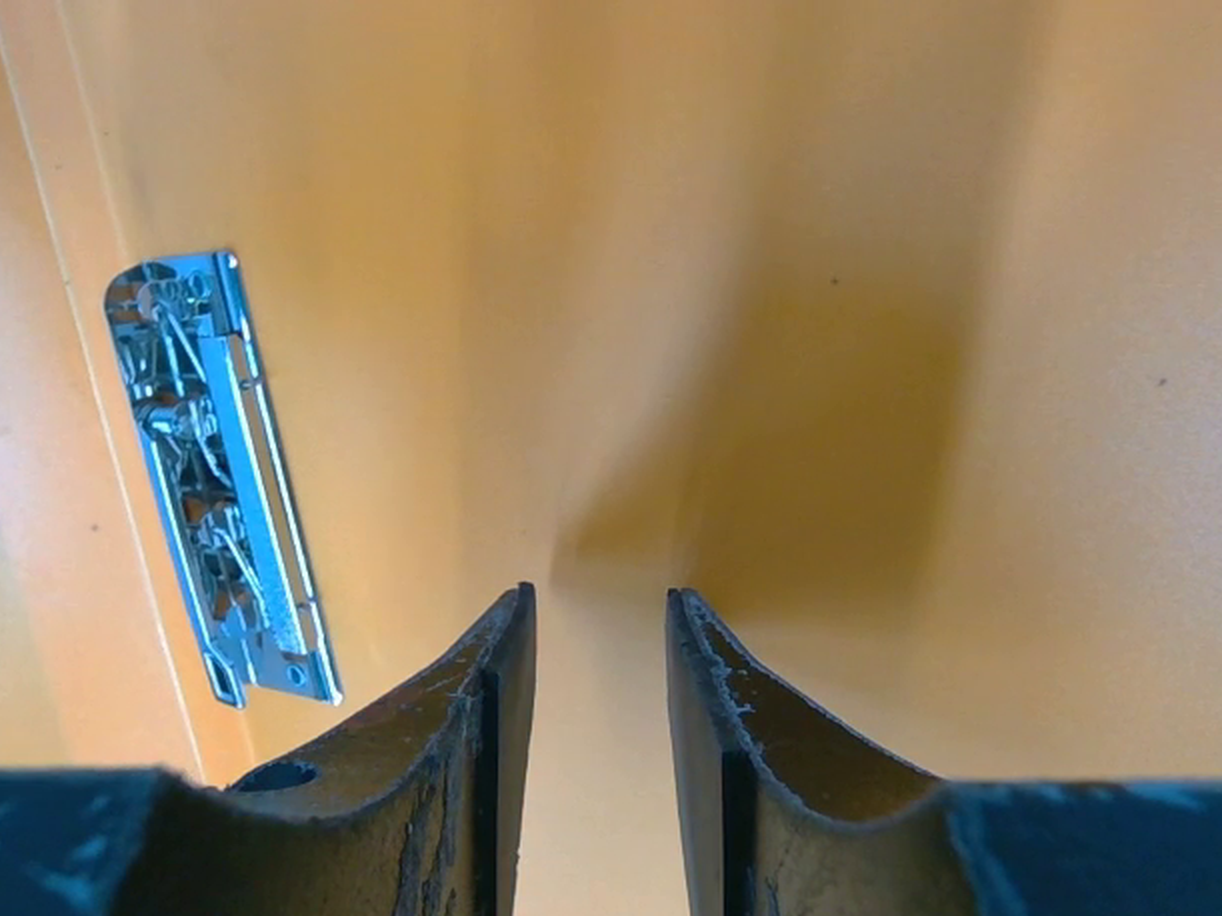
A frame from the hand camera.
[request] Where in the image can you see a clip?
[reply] x=219, y=481
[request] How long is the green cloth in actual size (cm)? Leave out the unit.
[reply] not found
